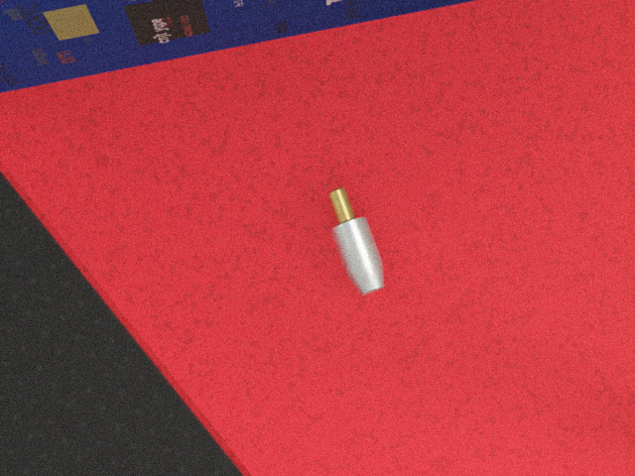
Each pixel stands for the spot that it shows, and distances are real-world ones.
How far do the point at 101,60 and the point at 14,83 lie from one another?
28 millimetres

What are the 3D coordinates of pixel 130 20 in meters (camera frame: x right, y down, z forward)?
(-0.051, -0.059, 0.398)

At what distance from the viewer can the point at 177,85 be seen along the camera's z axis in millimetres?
441

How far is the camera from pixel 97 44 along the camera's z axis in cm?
41.3

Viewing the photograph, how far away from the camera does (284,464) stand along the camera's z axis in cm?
42.3

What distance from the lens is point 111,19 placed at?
1.295ft

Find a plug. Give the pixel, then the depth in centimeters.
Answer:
[355, 245], 42.2 centimeters

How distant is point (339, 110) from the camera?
0.440m

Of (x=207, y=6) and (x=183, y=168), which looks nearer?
(x=207, y=6)

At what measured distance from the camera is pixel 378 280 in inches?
16.64

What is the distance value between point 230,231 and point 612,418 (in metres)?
0.125

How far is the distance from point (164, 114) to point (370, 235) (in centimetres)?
7.3

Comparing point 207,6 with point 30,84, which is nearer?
point 207,6

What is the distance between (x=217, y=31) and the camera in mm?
423

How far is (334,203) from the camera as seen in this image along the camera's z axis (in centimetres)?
42.8

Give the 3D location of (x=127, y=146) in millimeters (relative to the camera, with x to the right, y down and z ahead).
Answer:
(-57, -28, 438)

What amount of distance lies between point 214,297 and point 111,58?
3.01 inches

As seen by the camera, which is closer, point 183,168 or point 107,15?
point 107,15
